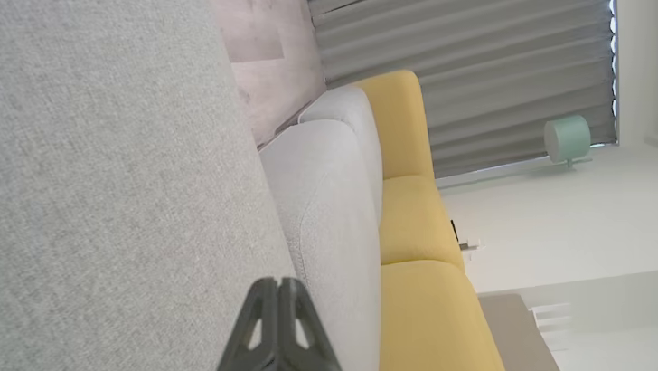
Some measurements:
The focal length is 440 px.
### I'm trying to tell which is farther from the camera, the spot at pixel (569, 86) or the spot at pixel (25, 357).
spot at pixel (569, 86)

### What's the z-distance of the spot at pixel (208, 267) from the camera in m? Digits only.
0.25

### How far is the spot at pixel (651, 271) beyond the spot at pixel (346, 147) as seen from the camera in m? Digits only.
0.53

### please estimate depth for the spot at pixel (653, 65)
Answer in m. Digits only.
3.41

